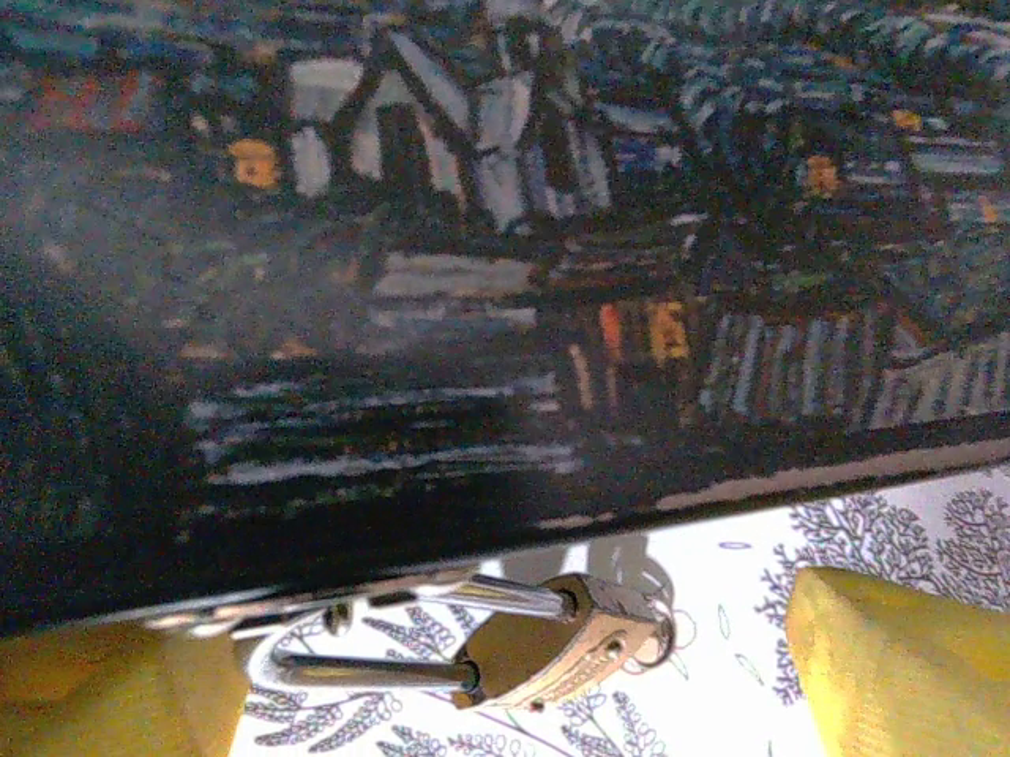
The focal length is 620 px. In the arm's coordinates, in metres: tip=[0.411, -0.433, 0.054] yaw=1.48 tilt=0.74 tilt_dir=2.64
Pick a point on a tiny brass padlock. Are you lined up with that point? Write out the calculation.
Tiny brass padlock: pixel (534, 663)
Where the gripper would land, going straight down: (467, 583)
Offset right in the image: about 0.006 m
Offset up in the image: about -0.011 m
Image right, in the arm's axes = (cos(yaw), sin(yaw)) = (cos(1.48), sin(1.48)) = (0.091, 0.996)
Image up, in the arm's axes = (-sin(yaw), cos(yaw)) = (-0.996, 0.091)
Move = offset right * image right + offset up * image up = 0.006 * (0.091, 0.996) + (-0.011) * (-0.996, 0.091) = (0.012, 0.005) m
New position = tip + move = (0.411, -0.433) + (0.012, 0.005) = (0.423, -0.428) m
Distance to move = sqrt(0.012^2 + 0.005^2) = 0.013 m
Lined up (within 0.02 m)? 0.013 < 0.02, so yes
